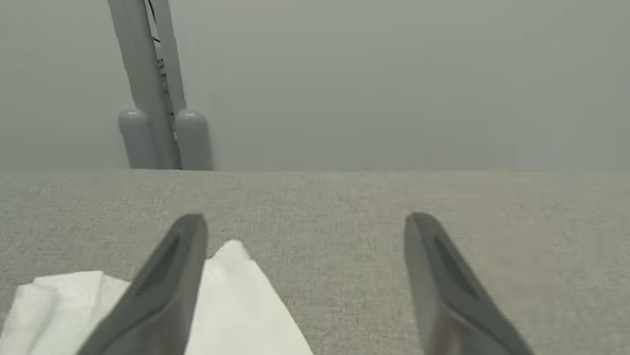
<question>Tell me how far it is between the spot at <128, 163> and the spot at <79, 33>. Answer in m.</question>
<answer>approx. 0.181 m</answer>
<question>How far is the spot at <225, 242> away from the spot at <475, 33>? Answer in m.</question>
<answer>approx. 0.407 m</answer>
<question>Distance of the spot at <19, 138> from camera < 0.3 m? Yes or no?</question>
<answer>no</answer>
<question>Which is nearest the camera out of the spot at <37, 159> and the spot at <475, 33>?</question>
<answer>the spot at <475, 33></answer>
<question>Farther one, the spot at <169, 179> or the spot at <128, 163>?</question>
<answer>the spot at <128, 163></answer>
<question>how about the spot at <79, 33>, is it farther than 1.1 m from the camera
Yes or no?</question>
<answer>no</answer>
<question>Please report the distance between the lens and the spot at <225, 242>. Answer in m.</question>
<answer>approx. 0.258 m</answer>
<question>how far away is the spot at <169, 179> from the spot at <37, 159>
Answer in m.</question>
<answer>approx. 0.445 m</answer>
